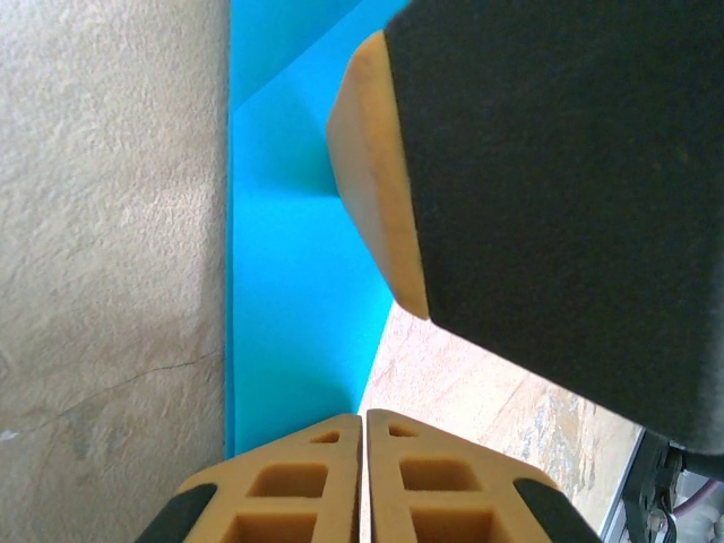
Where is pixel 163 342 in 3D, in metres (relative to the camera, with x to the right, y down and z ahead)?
(-0.034, 0.013, 0.078)

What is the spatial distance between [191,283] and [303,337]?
26 millimetres

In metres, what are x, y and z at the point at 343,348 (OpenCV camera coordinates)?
(-0.003, 0.018, 0.101)

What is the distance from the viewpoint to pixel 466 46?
0.136ft

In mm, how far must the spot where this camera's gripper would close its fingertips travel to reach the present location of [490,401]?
81

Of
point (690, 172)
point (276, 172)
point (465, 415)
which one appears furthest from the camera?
point (465, 415)

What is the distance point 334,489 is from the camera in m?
0.06

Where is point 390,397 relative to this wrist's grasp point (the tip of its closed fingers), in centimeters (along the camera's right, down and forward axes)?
(0.8, 0.1, 2.7)

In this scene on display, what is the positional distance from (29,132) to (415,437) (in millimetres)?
77

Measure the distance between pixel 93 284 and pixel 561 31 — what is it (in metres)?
0.07

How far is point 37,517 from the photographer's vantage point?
6.6cm

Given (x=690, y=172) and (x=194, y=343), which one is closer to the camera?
(x=690, y=172)

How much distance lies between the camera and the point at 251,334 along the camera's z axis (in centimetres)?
8.6

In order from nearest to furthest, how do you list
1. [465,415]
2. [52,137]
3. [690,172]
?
[690,172] → [52,137] → [465,415]

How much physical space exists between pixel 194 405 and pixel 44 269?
3.5cm

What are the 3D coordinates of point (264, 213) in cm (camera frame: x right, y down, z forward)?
(-1.8, -1.1, 8.5)

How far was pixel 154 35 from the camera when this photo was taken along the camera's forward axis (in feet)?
0.24

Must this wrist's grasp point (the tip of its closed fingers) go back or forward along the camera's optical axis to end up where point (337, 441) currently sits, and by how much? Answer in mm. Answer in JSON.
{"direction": "back", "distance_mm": 17}

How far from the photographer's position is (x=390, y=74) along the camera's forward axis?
0.156ft

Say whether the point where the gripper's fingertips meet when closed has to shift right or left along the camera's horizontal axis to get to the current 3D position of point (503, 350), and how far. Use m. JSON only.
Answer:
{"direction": "right", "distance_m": 0.017}

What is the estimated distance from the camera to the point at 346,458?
0.231 ft

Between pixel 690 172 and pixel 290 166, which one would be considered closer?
pixel 690 172

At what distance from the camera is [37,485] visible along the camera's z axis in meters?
0.07

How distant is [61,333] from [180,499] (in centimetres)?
3.1

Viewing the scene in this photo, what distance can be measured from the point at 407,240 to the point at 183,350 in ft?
0.16

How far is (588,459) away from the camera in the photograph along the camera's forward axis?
9.31 inches
